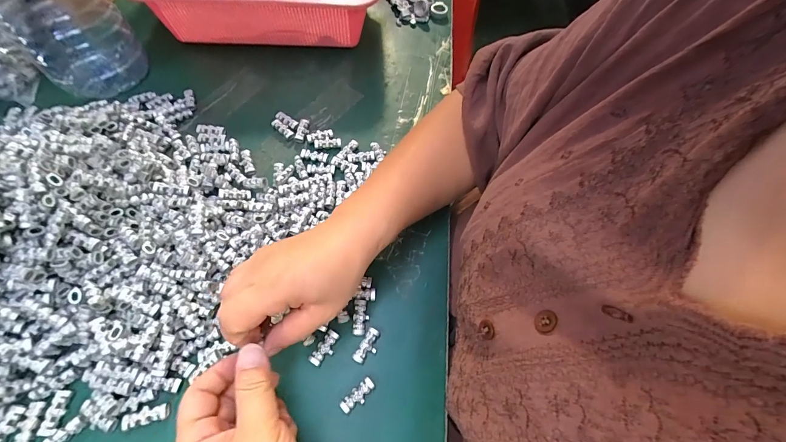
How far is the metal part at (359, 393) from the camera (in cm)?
27.2
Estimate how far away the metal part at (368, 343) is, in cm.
29.1
